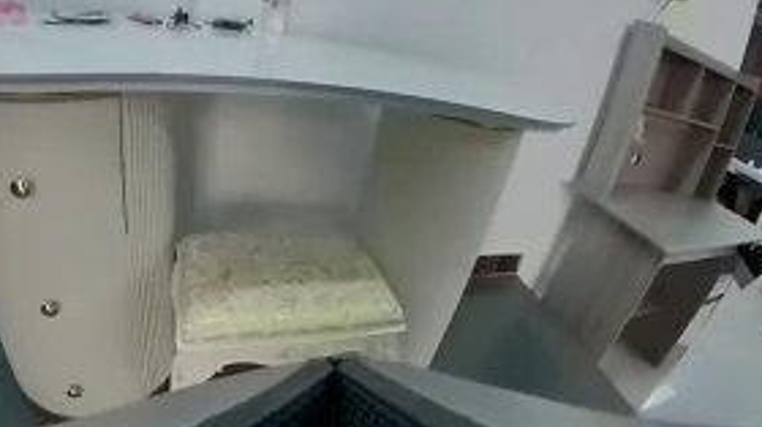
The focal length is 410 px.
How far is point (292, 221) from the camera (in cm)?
114.8
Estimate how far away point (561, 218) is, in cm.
139.1
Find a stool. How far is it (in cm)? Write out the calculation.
Location: (284, 278)
Endpoints: (176, 310), (387, 283)
Size in the image = √((387 − 176)² + (310 − 283)²) = 213 px
Real size ≈ 33.0 cm
Distance from the camera = focal length × real size ÷ size in the image = 410 × 33.0 ÷ 213 = 63.5 cm
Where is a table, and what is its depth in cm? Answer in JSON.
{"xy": [406, 101], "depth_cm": 57.5}
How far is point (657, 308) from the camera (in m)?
1.373
